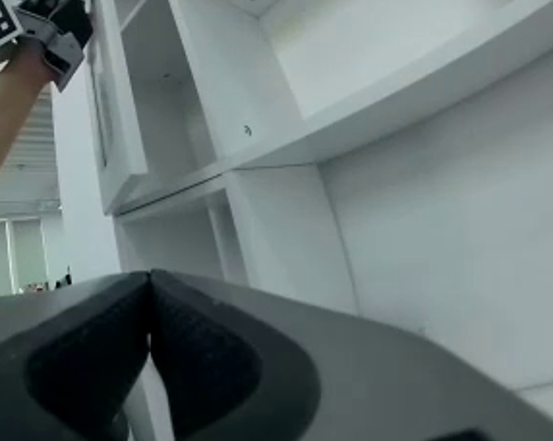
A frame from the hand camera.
Measured from the camera, pixel 242,0 is 43.7 cm away.
The distance from the camera to pixel 354,186 exceeds that to pixel 66,28 by 23.5 cm.
The z-distance from the camera to pixel 72,105 is 107.7 cm.
Pixel 171,78 is at a depth of 61.2 cm.
The depth of pixel 132,240 is 47.6 cm.
Pixel 318,60 is at a depth of 47.2 cm.
